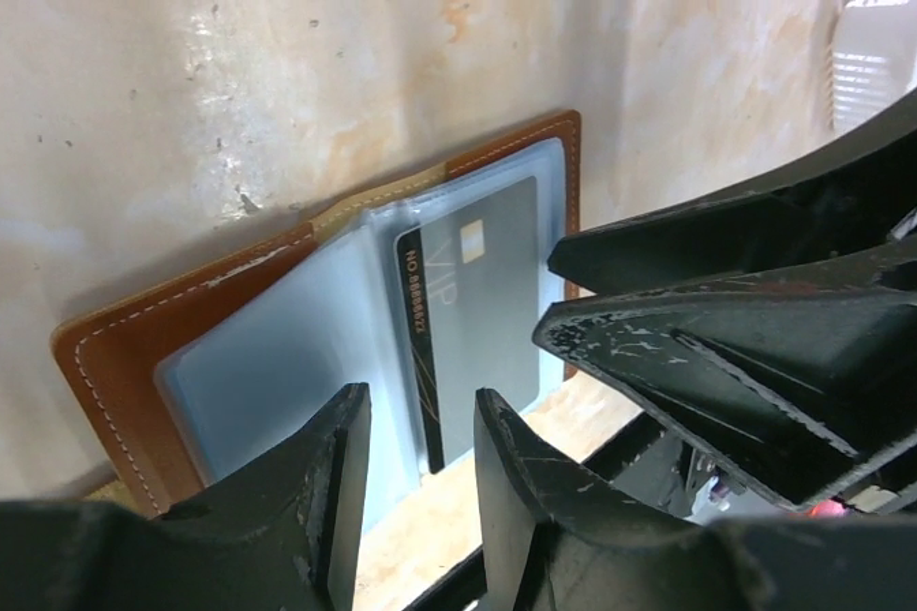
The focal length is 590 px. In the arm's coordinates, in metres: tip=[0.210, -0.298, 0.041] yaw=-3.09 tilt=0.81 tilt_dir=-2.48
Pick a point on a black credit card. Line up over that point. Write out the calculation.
Black credit card: pixel (470, 262)
Where the gripper would land: (381, 381)
Offset right in the picture: about 0.032 m
Offset up in the picture: about 0.026 m
Picture right, in the arm's axes = (cos(yaw), sin(yaw)) = (cos(-3.09), sin(-3.09)) = (-0.999, -0.052)
Picture up, in the arm's axes = (-sin(yaw), cos(yaw)) = (0.052, -0.999)
Move = offset right * picture right + offset up * picture up = 0.032 * (-0.999, -0.052) + 0.026 * (0.052, -0.999) = (-0.031, -0.028) m
Target = tip + move = (0.210, -0.298) + (-0.031, -0.028) = (0.179, -0.326) m
Length of the move = sqrt((-0.031)^2 + (-0.028)^2) = 0.042 m
Lined up already (within 0.02 m)? 0.042 >= 0.02, so no
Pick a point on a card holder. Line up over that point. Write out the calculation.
Card holder: pixel (112, 344)
Where the gripper would land: (381, 381)
Offset right in the picture: about -0.062 m
Offset up in the picture: about 0.030 m
Picture right, in the arm's axes = (cos(yaw), sin(yaw)) = (cos(-3.09), sin(-3.09)) = (-0.999, -0.052)
Picture up, in the arm's axes = (-sin(yaw), cos(yaw)) = (0.052, -0.999)
Move = offset right * picture right + offset up * picture up = -0.062 * (-0.999, -0.052) + 0.030 * (0.052, -0.999) = (0.063, -0.027) m
Target = tip + move = (0.210, -0.298) + (0.063, -0.027) = (0.273, -0.325) m
Length of the move = sqrt(0.063^2 + (-0.027)^2) = 0.069 m
Lined up already (within 0.02 m)? 0.069 >= 0.02, so no
